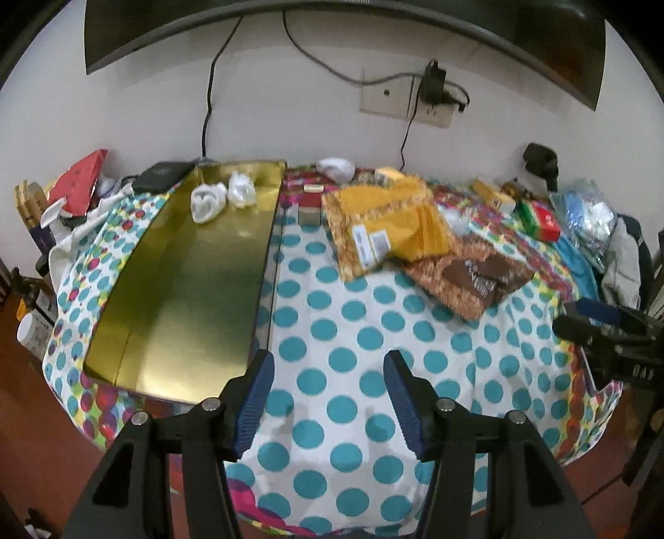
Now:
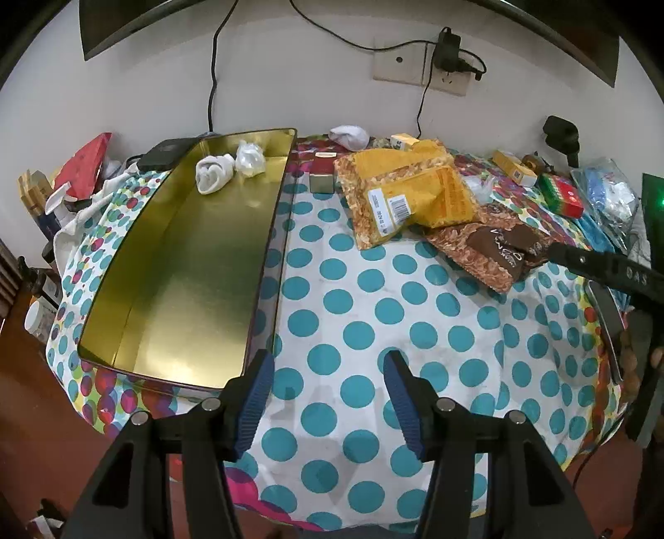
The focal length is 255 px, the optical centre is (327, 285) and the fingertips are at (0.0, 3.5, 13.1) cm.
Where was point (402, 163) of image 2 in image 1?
[384, 201]
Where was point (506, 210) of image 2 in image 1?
[482, 240]
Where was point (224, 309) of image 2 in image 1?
[221, 335]
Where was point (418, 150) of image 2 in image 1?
[400, 188]
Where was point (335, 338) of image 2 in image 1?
[321, 362]
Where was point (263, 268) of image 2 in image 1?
[260, 295]
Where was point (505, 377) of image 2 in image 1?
[477, 395]
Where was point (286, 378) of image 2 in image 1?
[278, 398]
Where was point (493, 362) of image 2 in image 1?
[465, 382]
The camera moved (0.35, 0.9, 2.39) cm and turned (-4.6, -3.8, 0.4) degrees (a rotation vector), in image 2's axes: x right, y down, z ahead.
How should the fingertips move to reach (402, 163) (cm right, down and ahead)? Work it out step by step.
Same point in image 1: (384, 201)
Lens distortion: too large to triangulate
Estimated depth ~ 22.6 cm
Right of the camera ~ 7.5 cm
Down from the camera ~ -12.2 cm
From the fingertips = (right, down, depth) - fingertips = (7.5, -12.2, 22.6) - (0.0, 3.5, 13.1) = (7.5, -15.7, 9.5) cm
Is that point where the fingertips would close? no
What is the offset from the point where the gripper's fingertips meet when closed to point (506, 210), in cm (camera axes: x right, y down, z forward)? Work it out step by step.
Same point in image 1: (482, 240)
Lens distortion: too large to triangulate
Estimated depth ~ 23.7 cm
Right of the camera ~ 21.2 cm
Down from the camera ~ -8.9 cm
From the fingertips = (right, down, depth) - fingertips = (21.2, -8.9, 23.7) - (0.0, 3.5, 13.1) = (21.2, -12.4, 10.6) cm
Is that point where the fingertips would close? no
